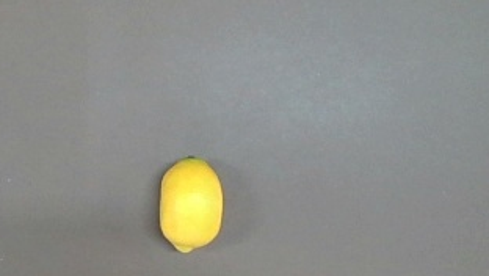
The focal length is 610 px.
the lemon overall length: 3.4 inches
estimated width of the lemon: 2.2 inches
